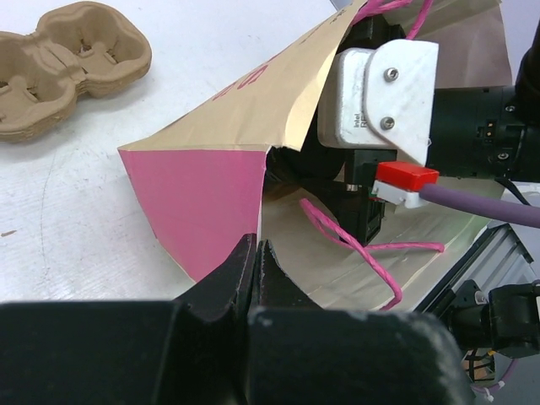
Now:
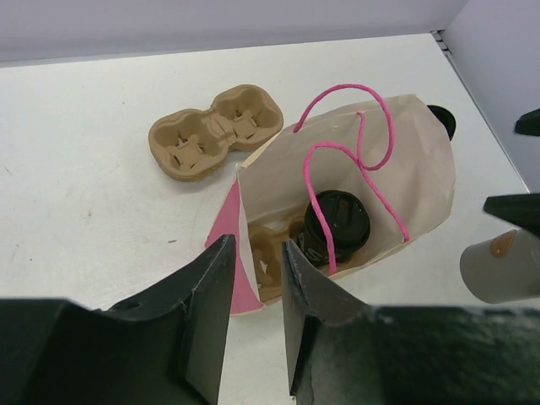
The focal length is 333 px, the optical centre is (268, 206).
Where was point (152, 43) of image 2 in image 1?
out of view
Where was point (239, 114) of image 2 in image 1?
[86, 46]
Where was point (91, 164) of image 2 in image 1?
out of view
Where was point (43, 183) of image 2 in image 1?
out of view
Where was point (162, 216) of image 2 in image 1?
out of view
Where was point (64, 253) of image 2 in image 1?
out of view
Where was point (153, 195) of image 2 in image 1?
out of view
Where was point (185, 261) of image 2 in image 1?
[36, 258]
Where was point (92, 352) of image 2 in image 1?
on the gripper
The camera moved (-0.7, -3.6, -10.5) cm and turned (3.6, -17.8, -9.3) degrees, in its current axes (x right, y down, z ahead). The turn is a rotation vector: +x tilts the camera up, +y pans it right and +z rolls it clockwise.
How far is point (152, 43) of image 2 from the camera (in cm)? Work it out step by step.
In image 1: out of view, so can't triangulate
Estimated depth ≈ 60.7 cm
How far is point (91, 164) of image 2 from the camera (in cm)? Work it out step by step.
In image 1: out of view, so can't triangulate
Estimated depth ≈ 50.6 cm
